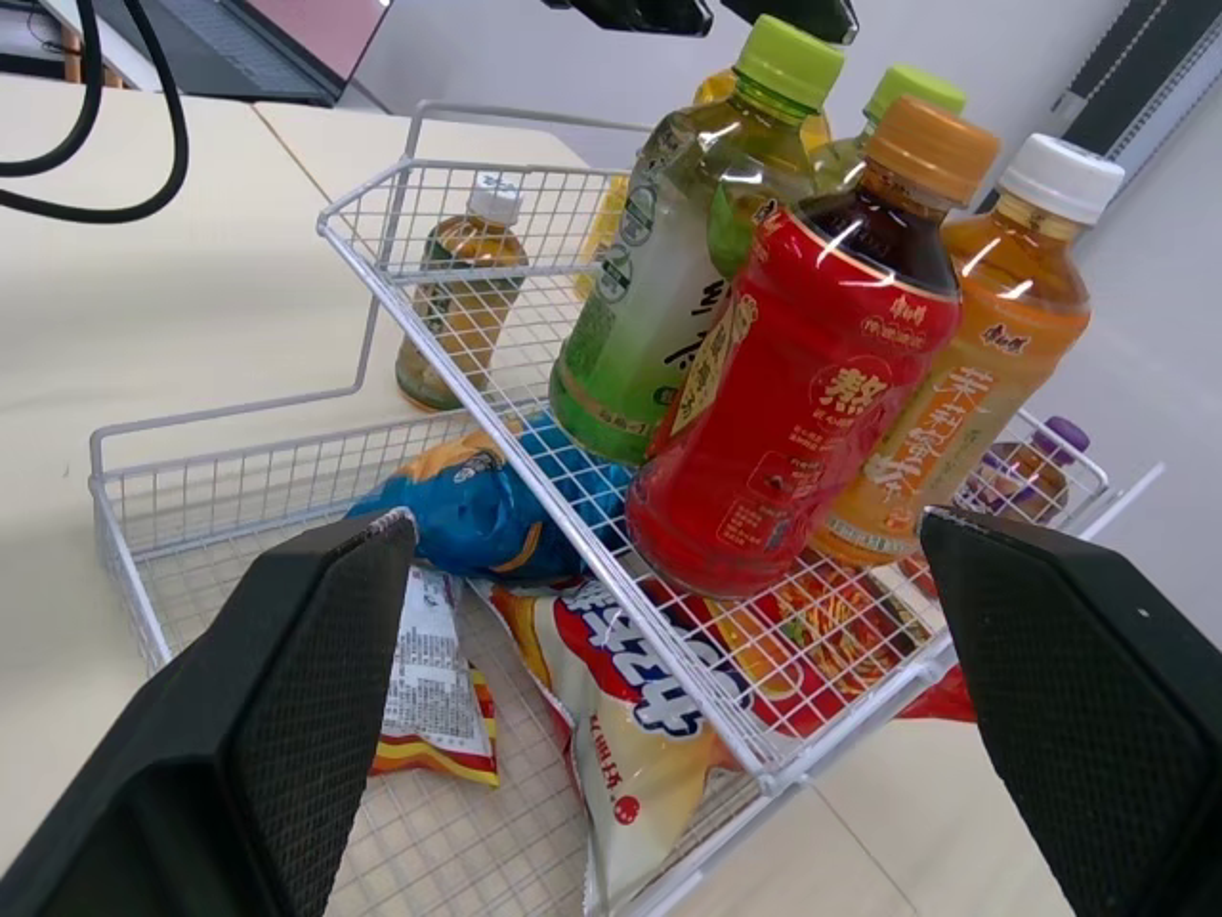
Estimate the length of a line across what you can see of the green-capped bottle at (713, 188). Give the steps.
Actual size ≈ 16.3 cm
Edges: (565, 428), (808, 37)
Apparent size = √((808 - 565)² + (428 - 37)²) = 460 px
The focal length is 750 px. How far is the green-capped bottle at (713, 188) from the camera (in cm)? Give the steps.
Distance from the camera = focal length · actual size / apparent size = 750 · 16.3 / 460 = 26.6 cm
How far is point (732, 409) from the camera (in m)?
0.226
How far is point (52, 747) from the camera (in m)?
0.297
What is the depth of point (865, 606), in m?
0.347
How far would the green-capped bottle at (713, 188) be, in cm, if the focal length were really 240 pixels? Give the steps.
Distance from the camera = focal length · actual size / apparent size = 240 · 16.3 / 460 = 8.5 cm
